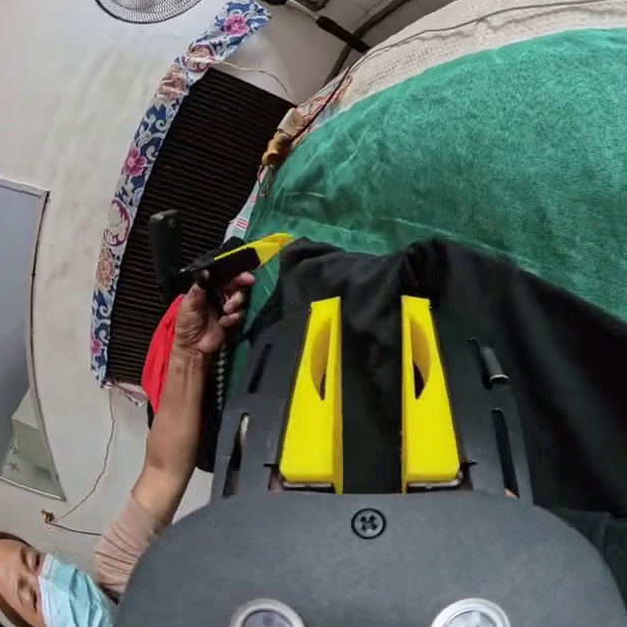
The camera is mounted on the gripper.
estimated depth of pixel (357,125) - 35.0 centimeters.
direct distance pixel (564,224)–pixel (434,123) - 15.8 centimeters.
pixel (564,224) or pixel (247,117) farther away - Pixel (247,117).
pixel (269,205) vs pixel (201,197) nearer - Pixel (269,205).
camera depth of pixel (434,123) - 20.1 centimeters.
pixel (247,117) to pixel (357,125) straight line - 83.6 centimeters.
